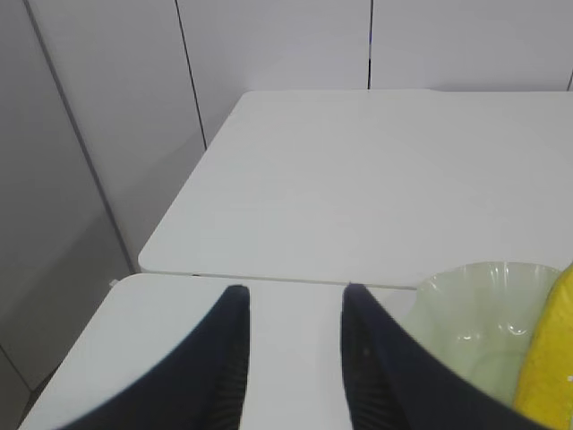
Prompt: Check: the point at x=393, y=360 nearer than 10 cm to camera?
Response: Yes.

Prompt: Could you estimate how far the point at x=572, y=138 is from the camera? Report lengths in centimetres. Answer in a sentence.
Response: In this image, the depth of the point at x=572, y=138 is roughly 71.5 cm.

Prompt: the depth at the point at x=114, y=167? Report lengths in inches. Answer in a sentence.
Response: The point at x=114, y=167 appears at a camera distance of 46.1 in.

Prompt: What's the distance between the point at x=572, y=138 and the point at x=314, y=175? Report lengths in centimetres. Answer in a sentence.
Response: The direct distance between the point at x=572, y=138 and the point at x=314, y=175 works out to 42.3 cm.

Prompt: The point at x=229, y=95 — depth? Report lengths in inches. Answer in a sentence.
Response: The point at x=229, y=95 has a depth from the camera of 39.3 in.

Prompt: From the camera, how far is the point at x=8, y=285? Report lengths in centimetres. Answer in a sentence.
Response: From where the picture was taken, the point at x=8, y=285 is about 98.4 cm away.

